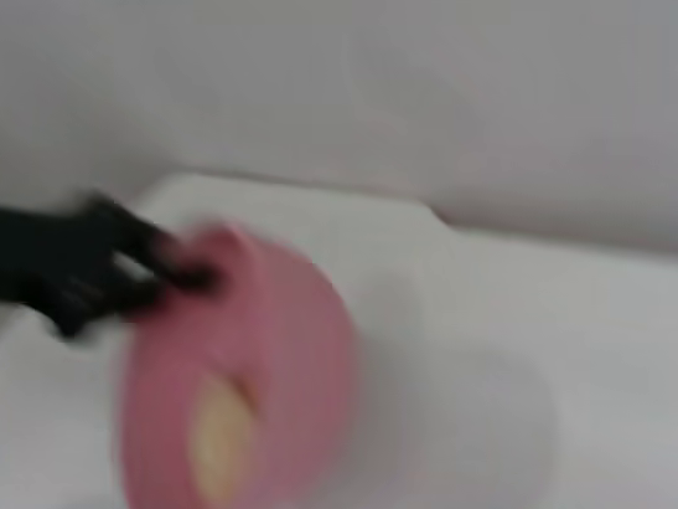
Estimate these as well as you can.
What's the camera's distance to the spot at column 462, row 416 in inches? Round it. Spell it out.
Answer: sixteen inches
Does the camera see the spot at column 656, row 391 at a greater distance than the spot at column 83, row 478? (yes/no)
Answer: no
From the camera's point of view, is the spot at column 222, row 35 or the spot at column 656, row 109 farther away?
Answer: the spot at column 222, row 35
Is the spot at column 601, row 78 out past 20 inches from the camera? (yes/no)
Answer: no
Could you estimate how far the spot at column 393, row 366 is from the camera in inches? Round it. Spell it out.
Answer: eighteen inches
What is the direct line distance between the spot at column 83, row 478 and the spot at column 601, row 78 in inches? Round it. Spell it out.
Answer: seventeen inches
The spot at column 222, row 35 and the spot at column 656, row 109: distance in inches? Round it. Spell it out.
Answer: thirteen inches
